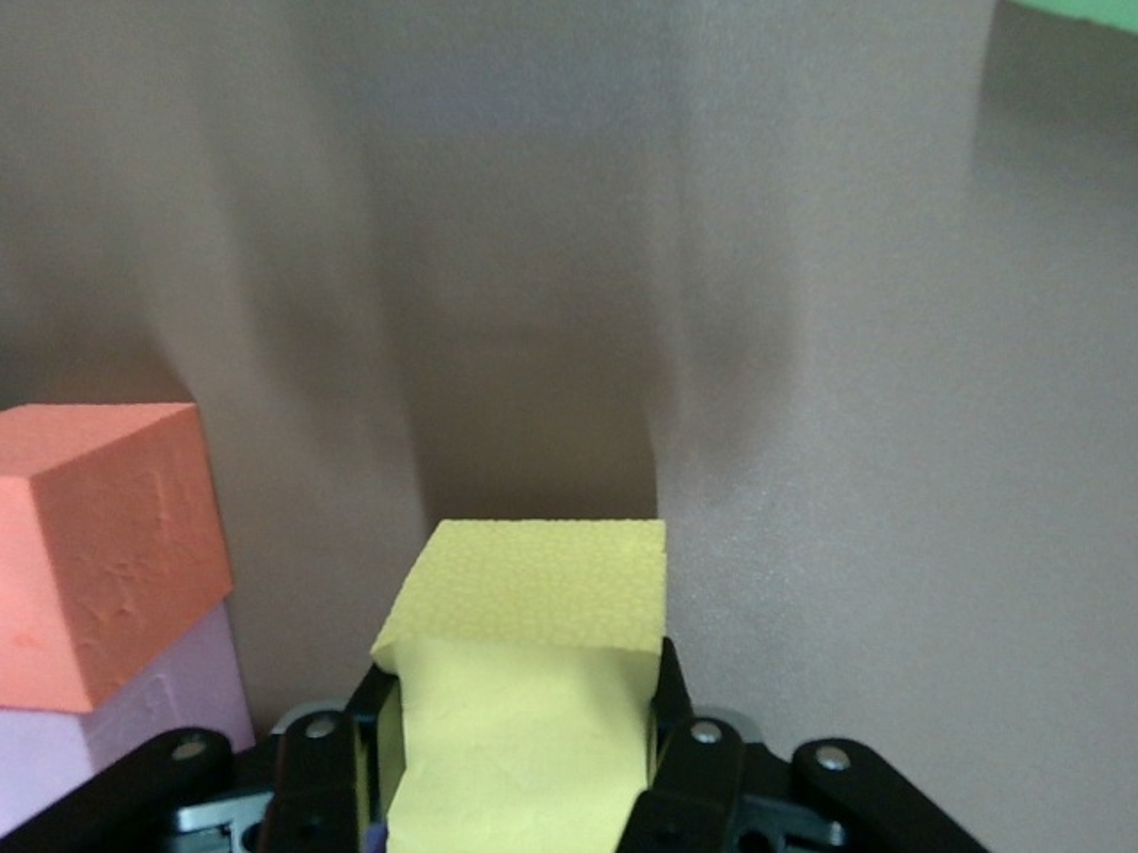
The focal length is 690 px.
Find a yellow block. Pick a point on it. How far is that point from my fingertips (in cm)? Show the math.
Where the fingertips would meet: at (531, 694), depth ≈ 16.4 cm
Yellow block: at (520, 638), depth ≈ 12.8 cm
Forward = object depth − fingertip depth = 12.8 − 16.4 = -3.6 cm
Right of the fingertips ≈ 0.0 cm
Down from the fingertips ≈ -2.4 cm
Straight-line distance = √(forward² + right² + down²) = √((-3.6)² + 0.0² + (-2.4)²) = 4.3 cm
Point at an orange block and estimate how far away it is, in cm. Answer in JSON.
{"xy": [112, 542], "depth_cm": 17.1}
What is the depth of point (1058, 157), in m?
0.158
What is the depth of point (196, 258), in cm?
19.0
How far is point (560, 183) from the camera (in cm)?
17.3
